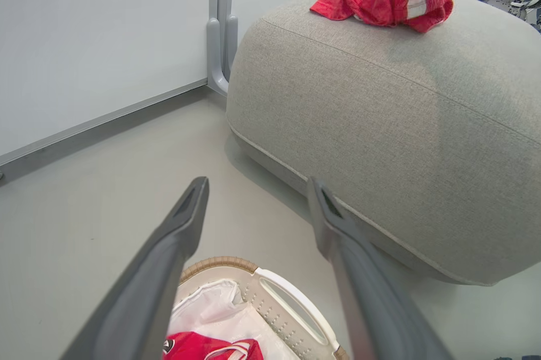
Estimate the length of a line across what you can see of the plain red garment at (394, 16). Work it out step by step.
Physical size ~ 16.5 cm
Opposite edges: (323, 16), (448, 16)
Size in the image = 448 - 323 = 125 px
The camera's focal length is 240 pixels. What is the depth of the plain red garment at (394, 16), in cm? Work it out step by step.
Distance from the camera = focal length * physical size / size in the image = 240 * 16.5 / 125 = 31.7 cm
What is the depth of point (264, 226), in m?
0.50
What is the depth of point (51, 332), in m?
0.33
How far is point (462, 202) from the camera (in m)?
0.29
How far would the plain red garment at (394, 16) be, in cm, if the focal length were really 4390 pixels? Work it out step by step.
Distance from the camera = focal length * physical size / size in the image = 4390 * 16.5 / 125 = 579.5 cm
